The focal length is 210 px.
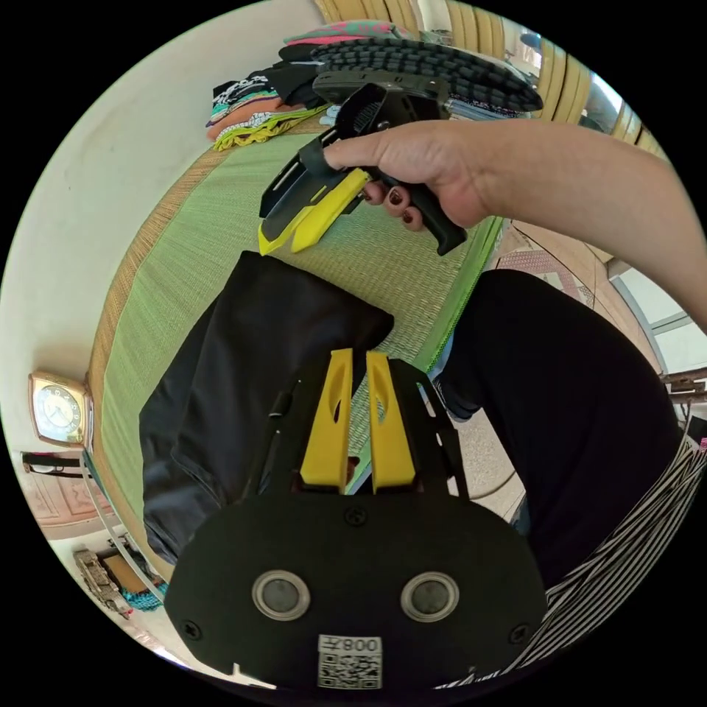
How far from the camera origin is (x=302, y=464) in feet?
0.216

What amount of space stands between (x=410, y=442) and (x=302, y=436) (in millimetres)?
41

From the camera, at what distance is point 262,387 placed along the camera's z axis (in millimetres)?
223

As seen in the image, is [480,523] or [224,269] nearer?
[480,523]

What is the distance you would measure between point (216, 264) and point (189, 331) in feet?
0.412

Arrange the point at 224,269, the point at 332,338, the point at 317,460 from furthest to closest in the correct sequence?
the point at 224,269
the point at 332,338
the point at 317,460

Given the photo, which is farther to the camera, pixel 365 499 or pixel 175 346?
pixel 175 346

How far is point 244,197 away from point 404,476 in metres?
0.517

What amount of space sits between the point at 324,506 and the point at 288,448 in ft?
0.090

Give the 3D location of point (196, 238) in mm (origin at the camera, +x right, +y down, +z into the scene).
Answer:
(-354, -270, 329)

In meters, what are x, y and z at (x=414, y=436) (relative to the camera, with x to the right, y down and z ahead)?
(0.022, 0.029, 0.075)

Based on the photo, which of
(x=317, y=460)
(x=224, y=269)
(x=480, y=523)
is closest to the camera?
(x=480, y=523)

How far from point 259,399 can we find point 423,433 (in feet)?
0.662

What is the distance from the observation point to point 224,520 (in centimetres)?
4.2

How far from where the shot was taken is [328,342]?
20.8cm

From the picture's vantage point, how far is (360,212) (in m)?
0.242

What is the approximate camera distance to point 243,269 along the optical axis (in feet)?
0.864

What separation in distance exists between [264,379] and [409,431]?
7.61 inches

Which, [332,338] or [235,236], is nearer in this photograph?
[332,338]

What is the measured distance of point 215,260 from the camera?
0.296 meters

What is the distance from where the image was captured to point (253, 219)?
11.46 inches

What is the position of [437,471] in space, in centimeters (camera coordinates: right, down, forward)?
(2.8, 3.8, 6.2)

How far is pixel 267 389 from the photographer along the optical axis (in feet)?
0.727
